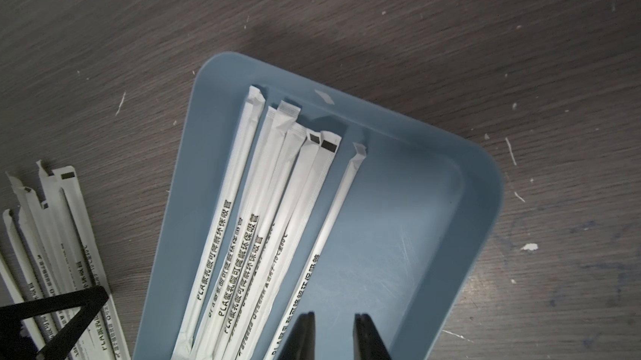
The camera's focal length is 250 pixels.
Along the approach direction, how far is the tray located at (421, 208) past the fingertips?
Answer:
7.8 cm.
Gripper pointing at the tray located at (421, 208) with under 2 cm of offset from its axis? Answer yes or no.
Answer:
No.
